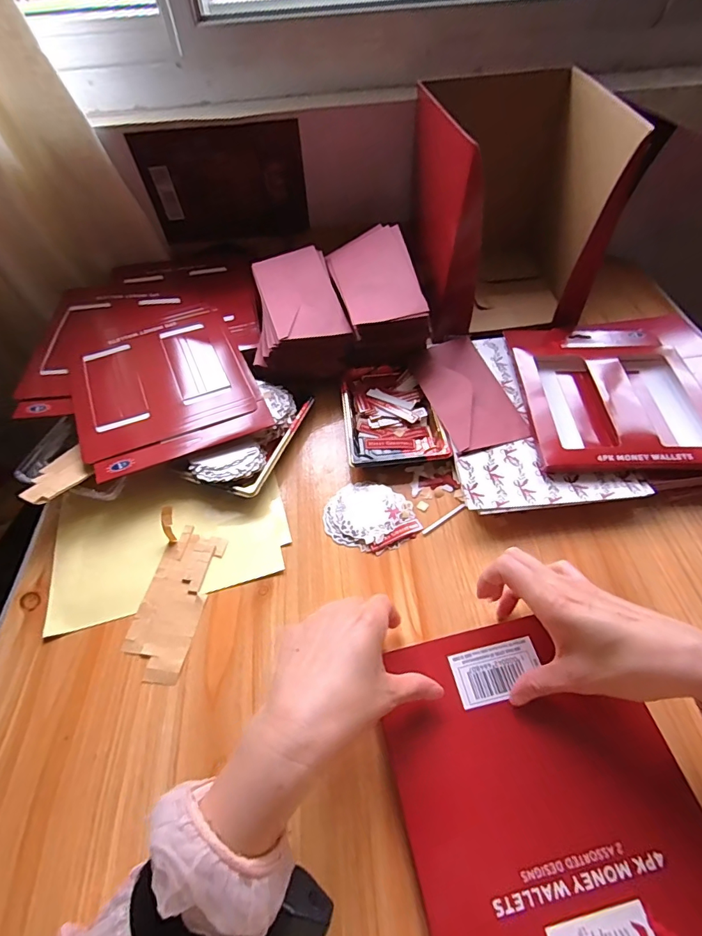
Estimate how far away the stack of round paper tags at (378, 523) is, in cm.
46.3
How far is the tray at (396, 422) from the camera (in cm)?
53.7
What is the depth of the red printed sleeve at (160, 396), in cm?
55.1
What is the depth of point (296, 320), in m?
0.560
